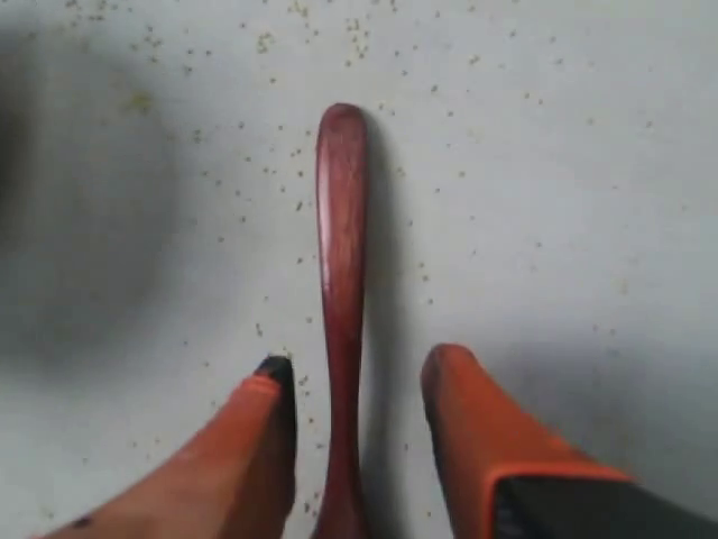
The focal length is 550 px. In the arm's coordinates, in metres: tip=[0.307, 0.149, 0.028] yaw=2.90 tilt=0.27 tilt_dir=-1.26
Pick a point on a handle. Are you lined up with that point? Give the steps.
Handle: at (340, 281)
Going straight down, the gripper lands at: (380, 344)
Offset right in the image ≈ -0.011 m
Offset up in the image ≈ 0.020 m
Image right, in the arm's axes = (cos(yaw), sin(yaw)) = (cos(2.90), sin(2.90)) = (-0.971, 0.239)
Image up, in the arm's axes = (-sin(yaw), cos(yaw)) = (-0.239, -0.971)
Move = offset right · image right + offset up · image up = -0.011 · (-0.971, 0.239) + 0.020 · (-0.239, -0.971) = (0.006, -0.022) m
Target = tip + move = (0.307, 0.149) + (0.006, -0.022) = (0.313, 0.127) m
Length of the move = √(0.006² + (-0.022)²) = 0.023 m
Lined up (within 0.02 m)? 0.023 ≥ 0.02, so no
